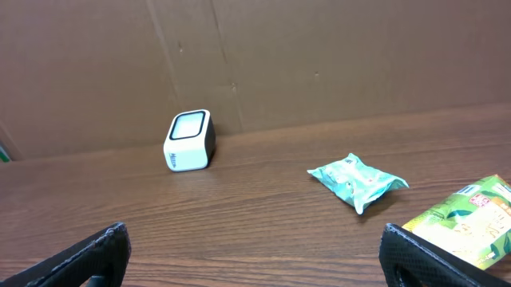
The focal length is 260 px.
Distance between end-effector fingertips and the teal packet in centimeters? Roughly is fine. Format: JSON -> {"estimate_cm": 29}
